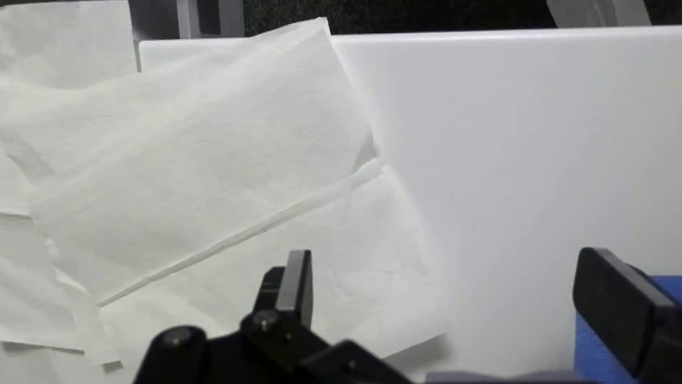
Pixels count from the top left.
Depth estimate for the napkins near <205, 158>, please.
(A) 50.4 centimeters
(B) 25.5 centimeters
(C) 12.9 centimeters
(D) 99.6 centimeters
B

Depth estimate for the spot at pixel <316, 129>, please.
(A) 13.7 centimeters
(B) 38.8 centimeters
(C) 23.0 centimeters
(D) 8.1 centimeters
C

Depth estimate for the spot at pixel <477, 297>, please.
(A) 6.7 centimeters
(B) 23.5 centimeters
(C) 12.6 centimeters
(D) 43.9 centimeters
B

